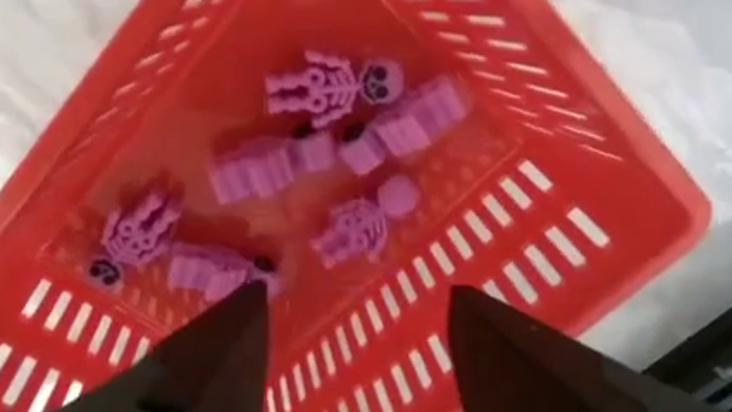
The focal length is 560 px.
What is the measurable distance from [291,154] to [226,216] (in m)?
0.03

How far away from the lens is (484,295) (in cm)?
10.2

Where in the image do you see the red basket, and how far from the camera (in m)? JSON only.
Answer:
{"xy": [322, 157], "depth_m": 0.150}

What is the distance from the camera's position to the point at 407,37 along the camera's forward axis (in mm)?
143

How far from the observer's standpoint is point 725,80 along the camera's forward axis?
18.1 centimetres

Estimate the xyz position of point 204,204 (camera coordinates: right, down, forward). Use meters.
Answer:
(-0.046, -0.001, 0.155)

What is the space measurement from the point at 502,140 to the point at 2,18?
0.13m

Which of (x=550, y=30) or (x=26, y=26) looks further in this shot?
(x=26, y=26)

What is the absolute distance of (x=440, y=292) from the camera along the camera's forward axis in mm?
158

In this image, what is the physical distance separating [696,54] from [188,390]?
0.578ft

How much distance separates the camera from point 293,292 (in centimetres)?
17.5

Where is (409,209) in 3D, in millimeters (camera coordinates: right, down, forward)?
(12, 1, 165)

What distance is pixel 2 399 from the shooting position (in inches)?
4.83

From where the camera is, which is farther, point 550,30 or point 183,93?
point 183,93

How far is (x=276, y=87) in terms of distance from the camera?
0.14 meters

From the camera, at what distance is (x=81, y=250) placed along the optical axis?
15.4 centimetres

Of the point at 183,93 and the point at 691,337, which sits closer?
the point at 183,93
